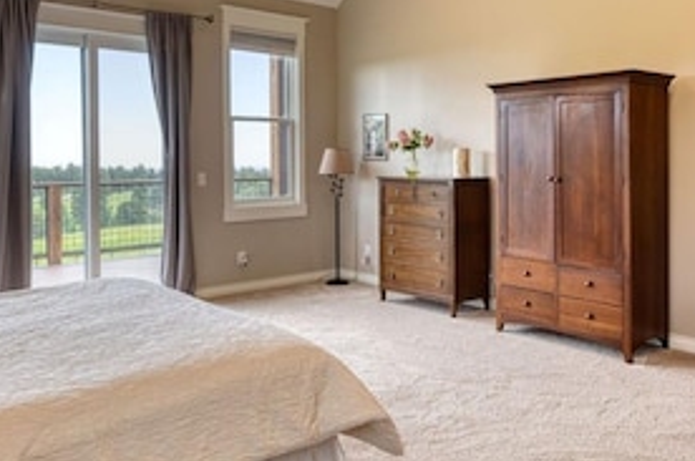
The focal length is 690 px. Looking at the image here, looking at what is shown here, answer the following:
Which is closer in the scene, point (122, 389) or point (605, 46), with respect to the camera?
point (122, 389)

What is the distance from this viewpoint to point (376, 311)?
5796mm

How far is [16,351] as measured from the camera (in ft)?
7.99

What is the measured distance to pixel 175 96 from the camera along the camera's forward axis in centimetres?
594

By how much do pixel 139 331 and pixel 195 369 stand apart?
0.49 m

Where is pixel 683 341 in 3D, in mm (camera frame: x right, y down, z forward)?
(2237, 716, 4506)

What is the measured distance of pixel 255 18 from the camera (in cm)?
643

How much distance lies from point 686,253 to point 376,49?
3516 mm

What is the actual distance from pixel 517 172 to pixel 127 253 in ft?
10.9

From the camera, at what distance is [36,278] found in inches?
220

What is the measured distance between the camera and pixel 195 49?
6.11 m

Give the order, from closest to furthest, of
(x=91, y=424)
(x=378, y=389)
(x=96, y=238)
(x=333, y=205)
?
(x=91, y=424) → (x=378, y=389) → (x=96, y=238) → (x=333, y=205)

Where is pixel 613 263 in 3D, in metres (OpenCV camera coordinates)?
(1.72, 0.19, 4.36)

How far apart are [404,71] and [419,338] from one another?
2663 mm

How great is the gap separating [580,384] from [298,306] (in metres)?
2.71

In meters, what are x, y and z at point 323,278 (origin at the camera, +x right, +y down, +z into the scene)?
(-0.21, 0.45, 7.15)

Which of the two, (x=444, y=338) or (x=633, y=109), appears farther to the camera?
(x=444, y=338)

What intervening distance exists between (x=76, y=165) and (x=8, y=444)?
4.18 metres

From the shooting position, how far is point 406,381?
4.05 meters

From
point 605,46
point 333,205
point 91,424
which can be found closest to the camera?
point 91,424

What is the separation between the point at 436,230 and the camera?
18.6 feet

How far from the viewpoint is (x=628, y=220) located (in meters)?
4.22

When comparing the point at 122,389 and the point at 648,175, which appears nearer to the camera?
the point at 122,389
